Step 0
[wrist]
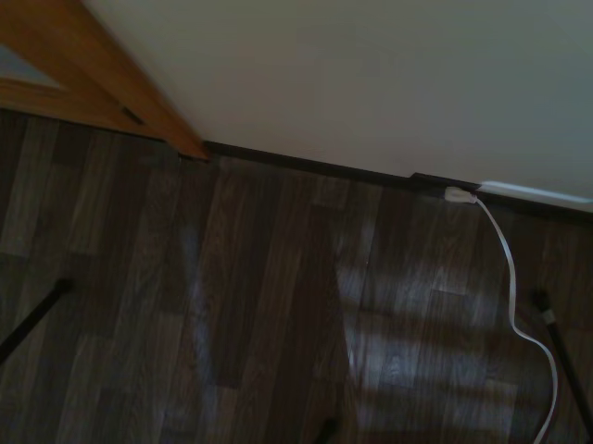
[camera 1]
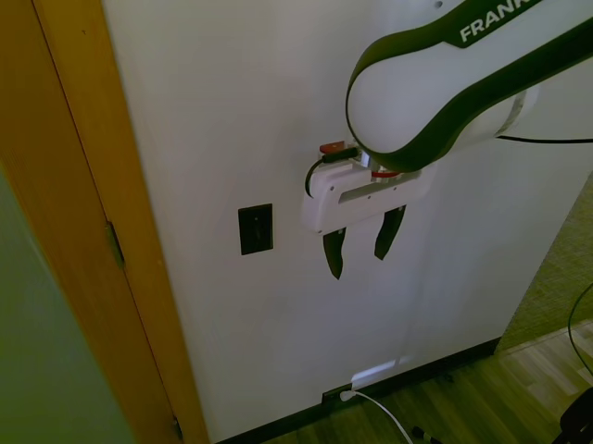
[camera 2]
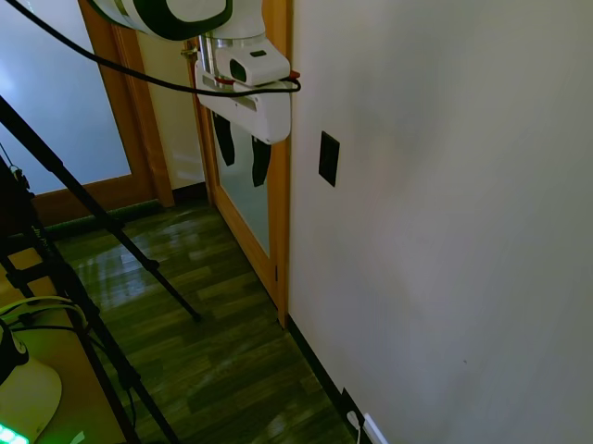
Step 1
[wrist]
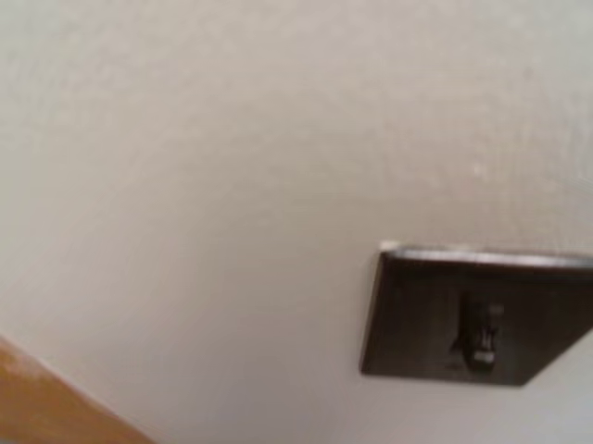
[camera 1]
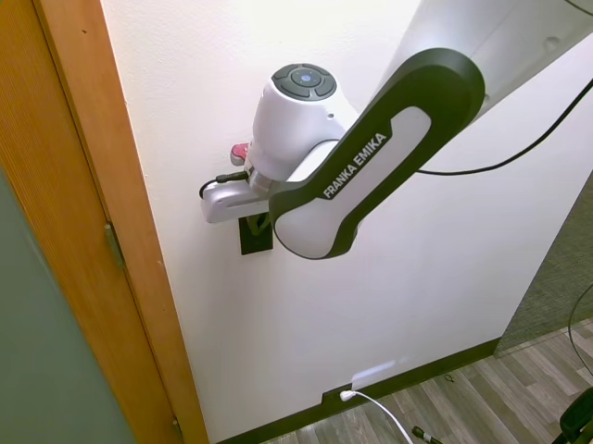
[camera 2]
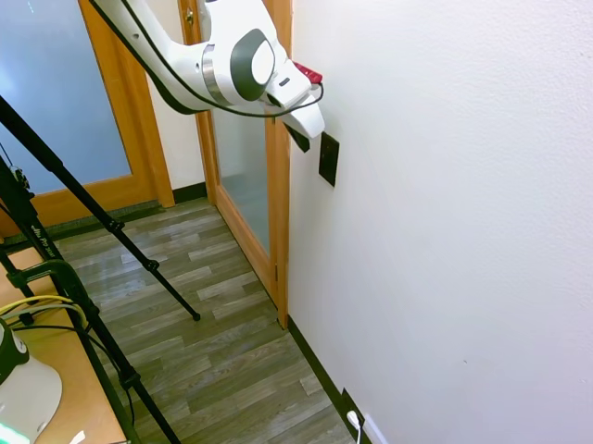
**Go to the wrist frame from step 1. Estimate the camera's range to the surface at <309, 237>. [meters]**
0.15

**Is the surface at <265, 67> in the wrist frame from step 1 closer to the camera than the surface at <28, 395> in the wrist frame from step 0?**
Yes

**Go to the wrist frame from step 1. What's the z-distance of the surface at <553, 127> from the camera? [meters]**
0.11

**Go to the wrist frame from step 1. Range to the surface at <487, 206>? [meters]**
0.13

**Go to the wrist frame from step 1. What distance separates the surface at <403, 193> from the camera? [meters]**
0.13

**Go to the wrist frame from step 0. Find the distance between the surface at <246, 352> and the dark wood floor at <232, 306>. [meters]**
0.10

